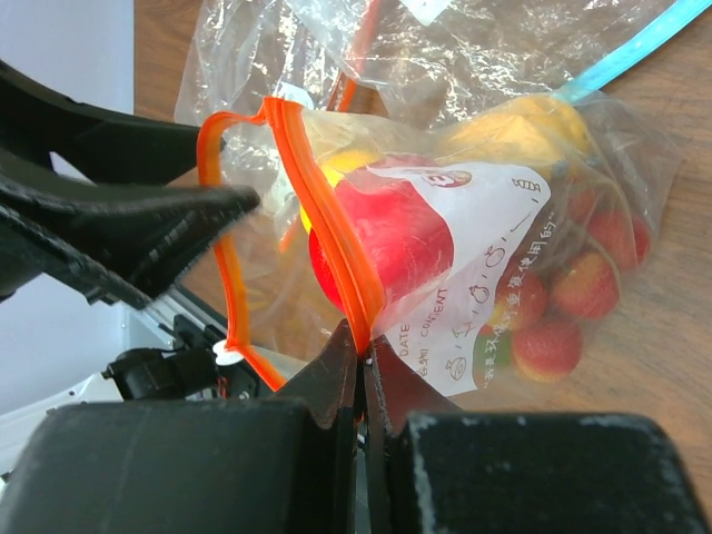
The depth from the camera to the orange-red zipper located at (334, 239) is 11.9cm.
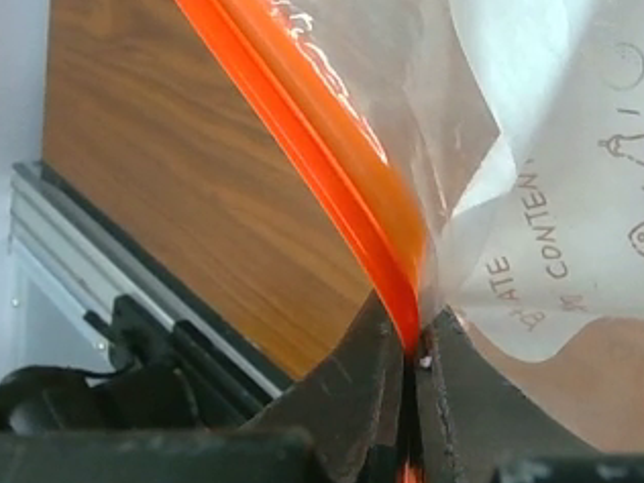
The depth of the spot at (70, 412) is 54.3cm.
